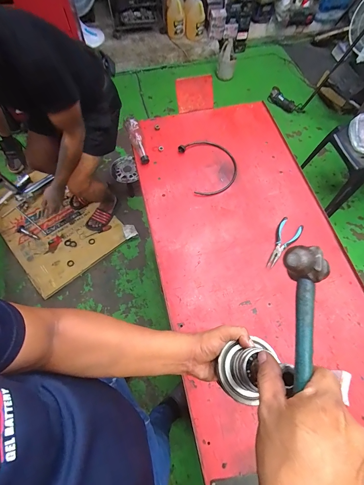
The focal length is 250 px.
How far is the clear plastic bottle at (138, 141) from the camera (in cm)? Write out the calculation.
Edge pixels: (129, 117), (145, 164)
True size ~ 18.7 cm
Size in the image = sqrt((145 - 129)**2 + (164 - 117)**2) = 50 px
Depth = focal length * true size / size in the image = 250 * 18.7 / 50 = 93.5 cm
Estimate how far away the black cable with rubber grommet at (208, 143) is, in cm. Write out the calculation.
Edge pixels: (196, 141), (217, 194)
True size ~ 21.5 cm
Size in the image = sqrt((217 - 196)**2 + (194 - 141)**2) = 57 px
Depth = focal length * true size / size in the image = 250 * 21.5 / 57 = 94.3 cm
